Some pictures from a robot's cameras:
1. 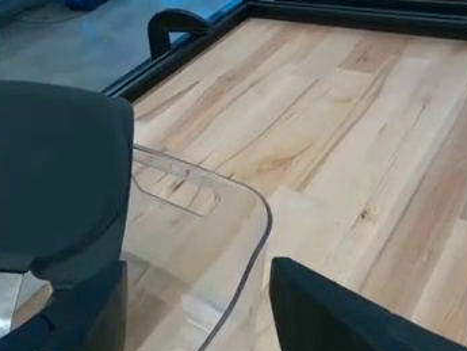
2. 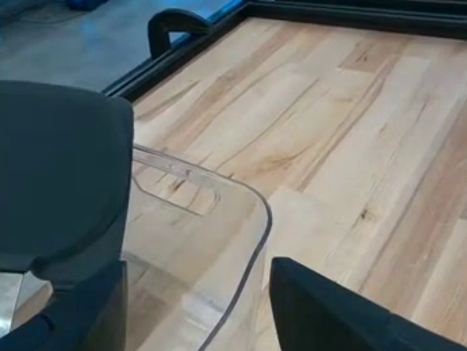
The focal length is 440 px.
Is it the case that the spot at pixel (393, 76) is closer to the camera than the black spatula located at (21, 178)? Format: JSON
{"result": false}
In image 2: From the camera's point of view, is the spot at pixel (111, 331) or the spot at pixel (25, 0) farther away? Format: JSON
{"result": "spot at pixel (25, 0)"}
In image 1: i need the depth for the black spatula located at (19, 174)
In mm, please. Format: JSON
{"result_mm": 240}
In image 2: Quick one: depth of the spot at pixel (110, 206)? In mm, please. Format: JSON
{"result_mm": 251}
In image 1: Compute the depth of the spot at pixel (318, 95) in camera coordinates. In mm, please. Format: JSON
{"result_mm": 502}
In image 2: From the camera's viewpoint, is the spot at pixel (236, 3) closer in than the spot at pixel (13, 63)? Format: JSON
{"result": true}
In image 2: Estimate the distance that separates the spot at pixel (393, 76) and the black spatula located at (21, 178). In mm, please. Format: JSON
{"result_mm": 419}
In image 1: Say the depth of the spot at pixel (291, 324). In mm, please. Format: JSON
{"result_mm": 93}
